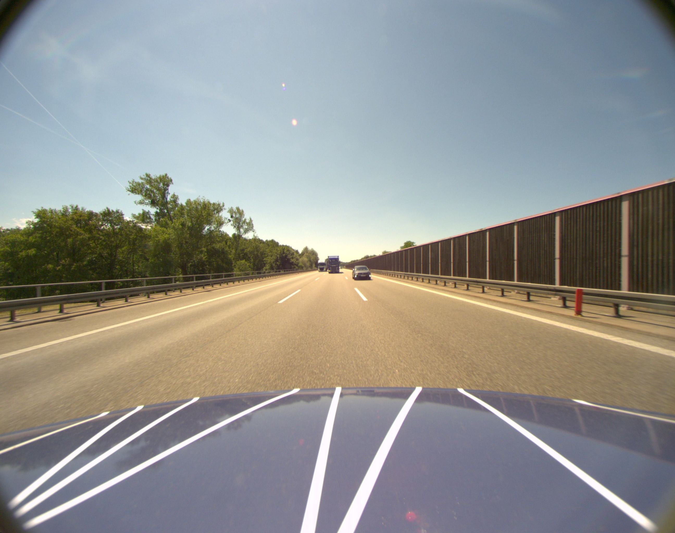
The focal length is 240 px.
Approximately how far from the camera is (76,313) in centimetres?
911

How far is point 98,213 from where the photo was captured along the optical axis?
55.9 m

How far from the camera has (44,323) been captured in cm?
773

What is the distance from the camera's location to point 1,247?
2137 inches

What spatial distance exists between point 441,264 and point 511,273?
726 centimetres

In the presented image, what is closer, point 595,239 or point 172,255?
point 595,239

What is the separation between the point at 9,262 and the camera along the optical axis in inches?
1958

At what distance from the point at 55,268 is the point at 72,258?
5.15 m

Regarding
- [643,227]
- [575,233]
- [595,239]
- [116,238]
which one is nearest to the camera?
[643,227]

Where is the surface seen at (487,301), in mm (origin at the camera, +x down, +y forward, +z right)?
(1299, 9582, 6030)

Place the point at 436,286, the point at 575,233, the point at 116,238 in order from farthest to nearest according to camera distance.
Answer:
the point at 116,238
the point at 436,286
the point at 575,233

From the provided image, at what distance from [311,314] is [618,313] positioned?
9.05 m

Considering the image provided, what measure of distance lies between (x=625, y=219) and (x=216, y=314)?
518 inches

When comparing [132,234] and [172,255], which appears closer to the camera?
[172,255]

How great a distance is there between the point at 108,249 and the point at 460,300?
77.9 m

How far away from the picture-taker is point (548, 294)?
24.2 feet

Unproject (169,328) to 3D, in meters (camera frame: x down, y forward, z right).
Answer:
(1.72, 6.90, -4.94)

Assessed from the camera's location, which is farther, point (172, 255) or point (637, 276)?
point (172, 255)

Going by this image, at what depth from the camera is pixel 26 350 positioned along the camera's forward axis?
17.3 feet

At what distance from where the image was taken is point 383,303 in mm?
10370

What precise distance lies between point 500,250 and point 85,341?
51.1ft

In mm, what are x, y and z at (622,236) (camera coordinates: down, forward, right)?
(-919, 6698, 8023)

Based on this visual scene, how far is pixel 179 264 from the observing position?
59.3m
